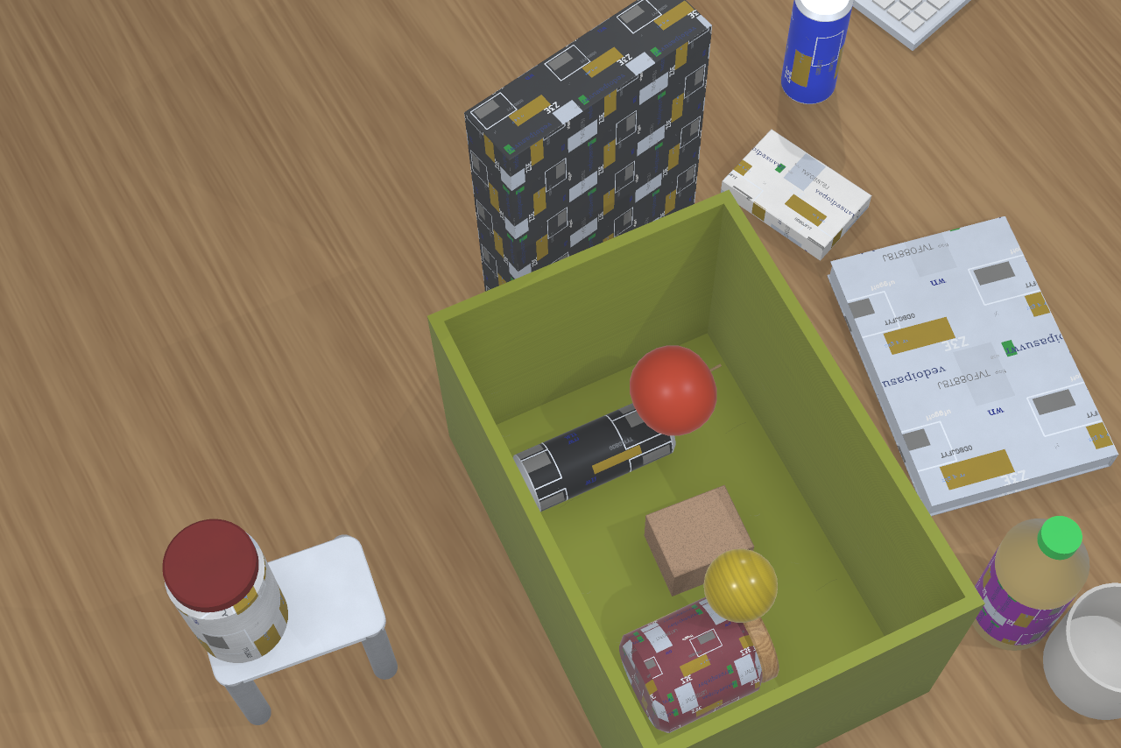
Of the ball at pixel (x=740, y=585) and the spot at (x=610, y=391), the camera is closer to the ball at pixel (x=740, y=585).
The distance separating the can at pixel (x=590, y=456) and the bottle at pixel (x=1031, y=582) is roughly 0.37 metres.
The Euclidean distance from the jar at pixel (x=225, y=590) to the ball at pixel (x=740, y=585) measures 0.38 metres.
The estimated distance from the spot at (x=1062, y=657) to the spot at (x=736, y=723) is 0.33 metres.
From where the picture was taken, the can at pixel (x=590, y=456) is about 1.41 metres away.
